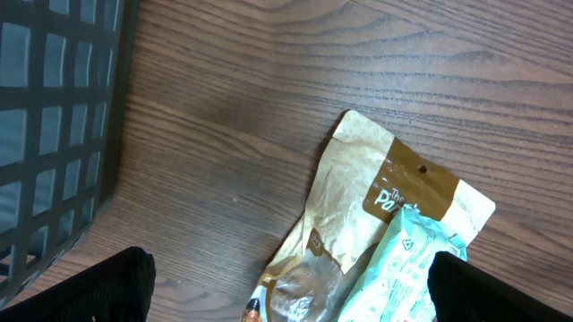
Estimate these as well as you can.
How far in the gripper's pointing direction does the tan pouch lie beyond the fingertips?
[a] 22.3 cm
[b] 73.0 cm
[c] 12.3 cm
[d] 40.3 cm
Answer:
c
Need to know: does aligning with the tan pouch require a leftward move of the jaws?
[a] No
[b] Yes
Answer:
a
